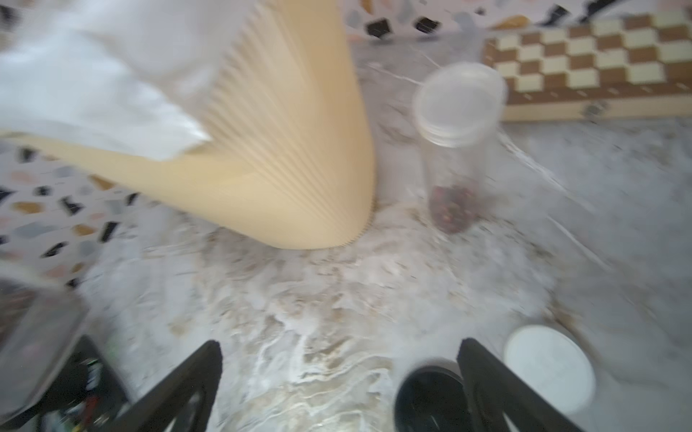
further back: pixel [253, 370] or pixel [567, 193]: pixel [253, 370]
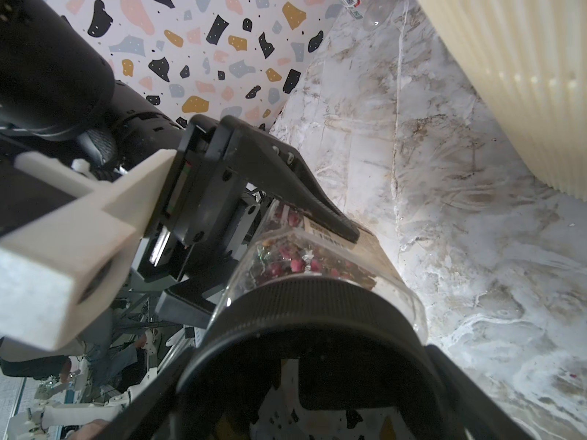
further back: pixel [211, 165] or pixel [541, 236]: pixel [541, 236]
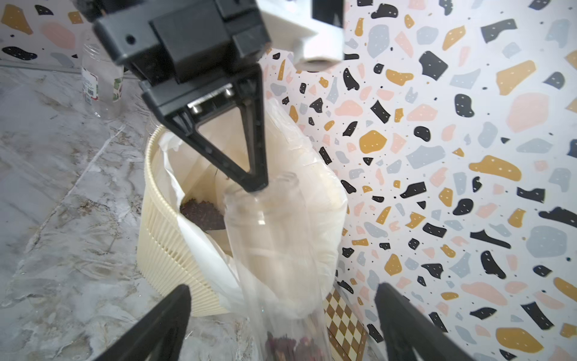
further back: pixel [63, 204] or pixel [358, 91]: pixel [358, 91]
